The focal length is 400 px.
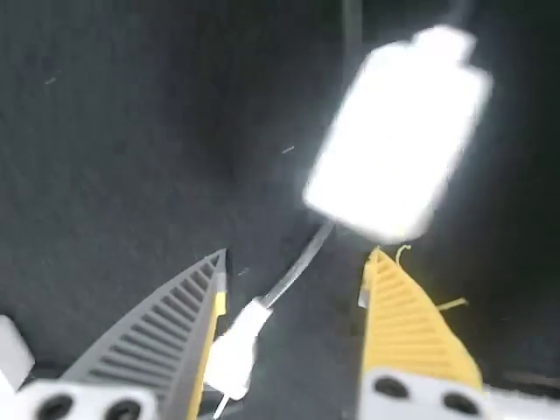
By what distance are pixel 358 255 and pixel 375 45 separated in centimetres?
7.5

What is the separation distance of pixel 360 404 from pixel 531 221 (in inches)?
4.58

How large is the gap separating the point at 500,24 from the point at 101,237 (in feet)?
0.499

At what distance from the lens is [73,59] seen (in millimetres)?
126

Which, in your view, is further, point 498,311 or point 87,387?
point 498,311

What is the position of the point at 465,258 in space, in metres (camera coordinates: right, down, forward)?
(0.075, 0.021, 0.154)

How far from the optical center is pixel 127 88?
0.130 metres

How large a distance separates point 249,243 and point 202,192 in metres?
0.027

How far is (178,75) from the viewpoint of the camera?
128 millimetres

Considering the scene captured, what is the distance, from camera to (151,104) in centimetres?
13.2

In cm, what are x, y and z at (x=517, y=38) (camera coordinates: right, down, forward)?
(7.6, -5.1, 12.3)

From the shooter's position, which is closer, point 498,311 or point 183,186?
point 183,186

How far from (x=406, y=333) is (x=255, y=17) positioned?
9.8 cm

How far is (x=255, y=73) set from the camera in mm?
128

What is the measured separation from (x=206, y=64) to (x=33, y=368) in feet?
0.501

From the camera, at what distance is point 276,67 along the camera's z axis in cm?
12.7

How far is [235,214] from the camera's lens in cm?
14.7

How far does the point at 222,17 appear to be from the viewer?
0.400ft

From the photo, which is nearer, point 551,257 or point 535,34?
point 535,34

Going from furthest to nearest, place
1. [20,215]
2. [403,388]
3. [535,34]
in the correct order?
[20,215], [535,34], [403,388]

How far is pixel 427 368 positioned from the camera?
7.6cm

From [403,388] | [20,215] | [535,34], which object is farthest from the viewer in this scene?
[20,215]

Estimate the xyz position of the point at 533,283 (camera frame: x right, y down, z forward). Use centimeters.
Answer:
(10.4, 3.1, 15.7)
